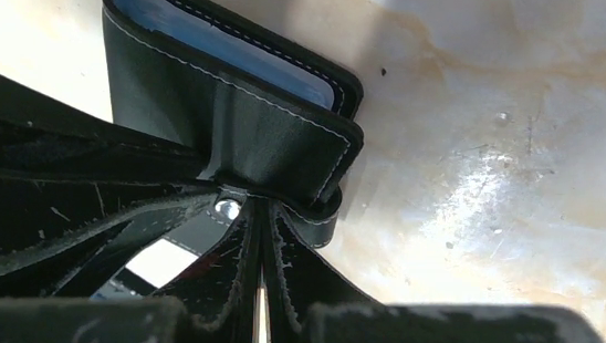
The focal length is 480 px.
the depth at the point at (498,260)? Roughly 13.7 centimetres.
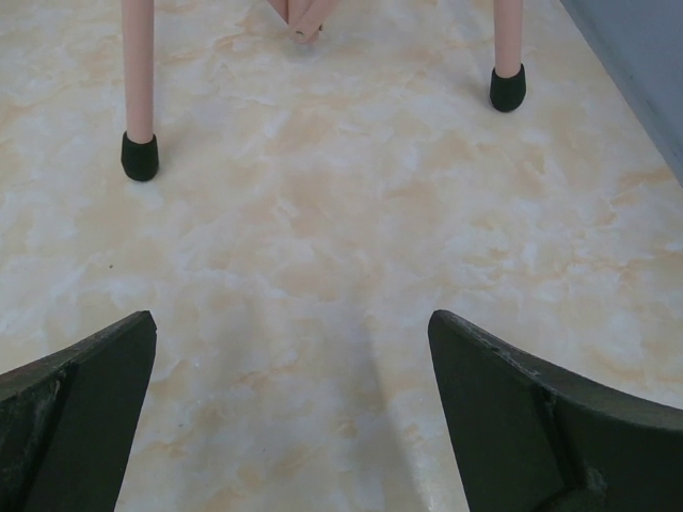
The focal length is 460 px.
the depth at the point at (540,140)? Roughly 28.6 centimetres.
